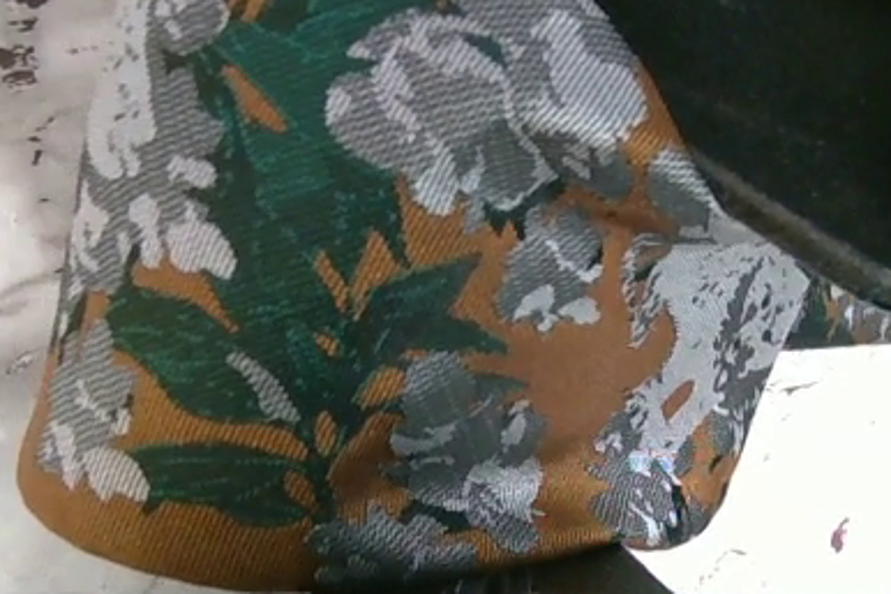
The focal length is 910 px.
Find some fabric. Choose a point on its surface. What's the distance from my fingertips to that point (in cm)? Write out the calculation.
Where the fingertips would meet: at (518, 450), depth ≈ 14.9 cm
Fabric: at (416, 310), depth ≈ 7.6 cm
Ahead = object depth − fingertip depth = 7.6 − 14.9 = -7.3 cm
Right of the fingertips ≈ -0.5 cm
Down from the fingertips ≈ -2.1 cm
Total distance = √(ahead² + right² + down²) = √((-7.3)² + (-0.5)² + (-2.1)²) = 7.6 cm
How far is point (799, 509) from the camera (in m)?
0.214
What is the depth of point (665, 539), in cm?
10.2
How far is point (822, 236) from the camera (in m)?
0.074
